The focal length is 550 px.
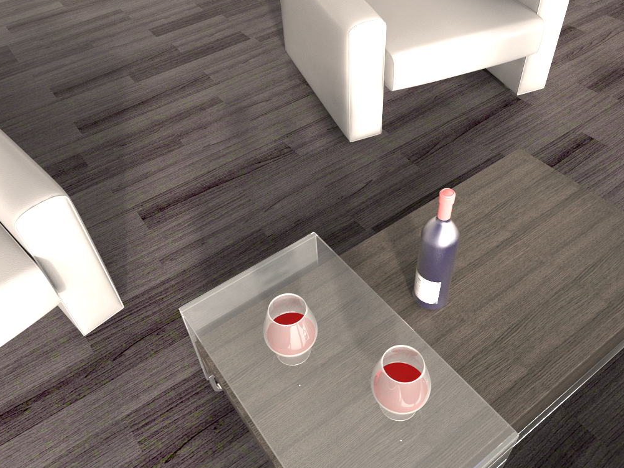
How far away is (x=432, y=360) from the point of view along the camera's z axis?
1192 millimetres

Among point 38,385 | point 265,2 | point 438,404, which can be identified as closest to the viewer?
point 438,404

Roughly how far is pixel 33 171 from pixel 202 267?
0.63 meters

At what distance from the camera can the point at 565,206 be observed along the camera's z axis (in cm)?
161

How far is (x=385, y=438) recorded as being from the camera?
109 cm

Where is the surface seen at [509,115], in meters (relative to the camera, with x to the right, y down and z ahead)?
(0.84, -0.51, 2.33)

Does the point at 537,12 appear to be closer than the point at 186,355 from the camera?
No

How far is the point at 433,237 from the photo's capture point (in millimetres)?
1215

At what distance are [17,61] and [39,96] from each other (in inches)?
16.8

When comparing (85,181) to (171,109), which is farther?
(171,109)

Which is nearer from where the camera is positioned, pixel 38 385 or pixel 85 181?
pixel 38 385

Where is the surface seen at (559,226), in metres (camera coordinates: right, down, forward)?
(0.70, -0.02, 1.56)

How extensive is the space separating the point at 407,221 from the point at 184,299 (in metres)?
0.75

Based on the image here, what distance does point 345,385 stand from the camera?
1165 millimetres

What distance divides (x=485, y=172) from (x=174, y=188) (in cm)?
115

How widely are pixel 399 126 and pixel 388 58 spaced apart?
41cm

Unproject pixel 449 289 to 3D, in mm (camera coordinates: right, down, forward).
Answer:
(357, 145, 1436)

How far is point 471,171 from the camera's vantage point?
211 cm

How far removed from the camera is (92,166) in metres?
2.25

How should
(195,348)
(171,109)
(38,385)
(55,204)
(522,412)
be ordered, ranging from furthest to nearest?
(171,109)
(38,385)
(195,348)
(55,204)
(522,412)

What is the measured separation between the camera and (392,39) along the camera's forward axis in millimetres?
2005

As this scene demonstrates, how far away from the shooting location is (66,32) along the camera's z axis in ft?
10.1

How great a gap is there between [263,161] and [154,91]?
79 cm
